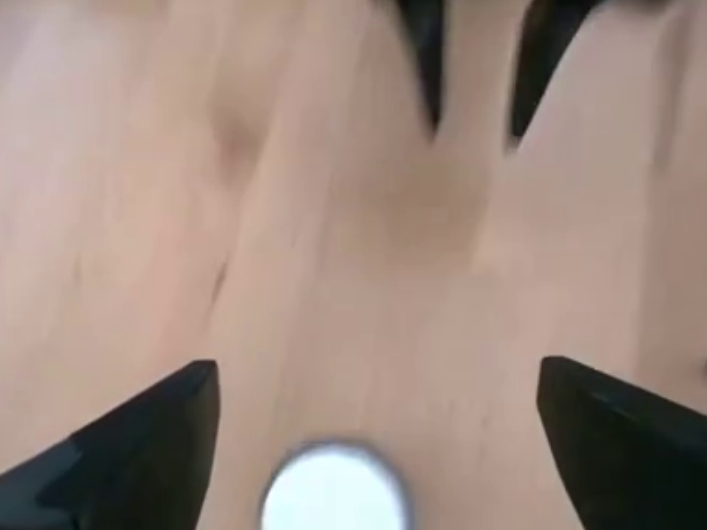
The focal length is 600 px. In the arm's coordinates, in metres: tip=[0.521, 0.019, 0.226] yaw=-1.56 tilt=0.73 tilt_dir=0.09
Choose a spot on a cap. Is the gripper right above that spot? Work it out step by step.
Cap: at (334, 521)
Going straight down, the gripper lands at: (378, 478)
Gap right in the image: about -0.016 m
Gap up in the image: about -0.022 m
Image right, in the arm's axes = (cos(yaw), sin(yaw)) = (cos(-1.56), sin(-1.56)) = (0.011, -1.000)
Image up, in the arm's axes = (-sin(yaw), cos(yaw)) = (1.000, 0.011)
Move = gap right * image right + gap up * image up = -0.016 * (0.011, -1.000) + (-0.022) * (1.000, 0.011) = (-0.022, 0.016) m
Goal = tip + move = (0.521, 0.019) + (-0.022, 0.016) = (0.499, 0.035) m
Length of the move = sqrt((-0.022)^2 + 0.016^2) = 0.027 m
Lined up (within 0.02 m)? 0.027 >= 0.02, so no
